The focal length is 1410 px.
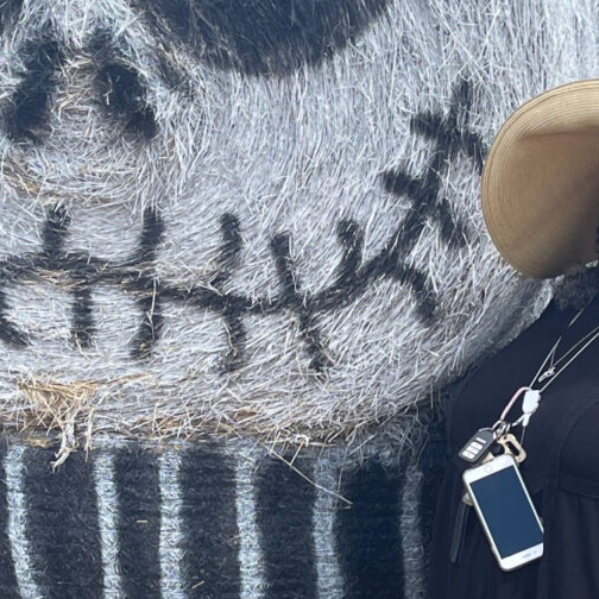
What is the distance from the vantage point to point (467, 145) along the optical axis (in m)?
2.46

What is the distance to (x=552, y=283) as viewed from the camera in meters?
2.80

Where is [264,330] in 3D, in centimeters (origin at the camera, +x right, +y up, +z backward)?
(-6, -5, -241)

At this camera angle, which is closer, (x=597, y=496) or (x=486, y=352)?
(x=597, y=496)

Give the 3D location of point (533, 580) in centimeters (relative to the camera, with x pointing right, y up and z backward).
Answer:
(36, -43, -219)

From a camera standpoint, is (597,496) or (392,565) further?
(392,565)

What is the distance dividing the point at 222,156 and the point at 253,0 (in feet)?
0.89

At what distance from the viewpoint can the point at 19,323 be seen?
248 cm

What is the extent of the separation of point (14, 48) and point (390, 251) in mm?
743

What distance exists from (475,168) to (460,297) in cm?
23

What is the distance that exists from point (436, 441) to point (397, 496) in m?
0.14

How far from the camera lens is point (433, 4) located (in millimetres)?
2437

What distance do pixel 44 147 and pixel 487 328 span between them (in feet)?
2.84

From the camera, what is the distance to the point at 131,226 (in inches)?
96.5

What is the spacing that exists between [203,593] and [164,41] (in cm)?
95

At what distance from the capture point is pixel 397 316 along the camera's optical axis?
2.46 metres

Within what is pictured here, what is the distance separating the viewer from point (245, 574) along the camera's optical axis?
2.43m

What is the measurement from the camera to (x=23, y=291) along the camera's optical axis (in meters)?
2.48

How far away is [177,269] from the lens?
95.6 inches

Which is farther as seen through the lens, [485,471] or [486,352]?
[486,352]

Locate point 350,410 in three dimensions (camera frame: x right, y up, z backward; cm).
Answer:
(9, -19, -248)
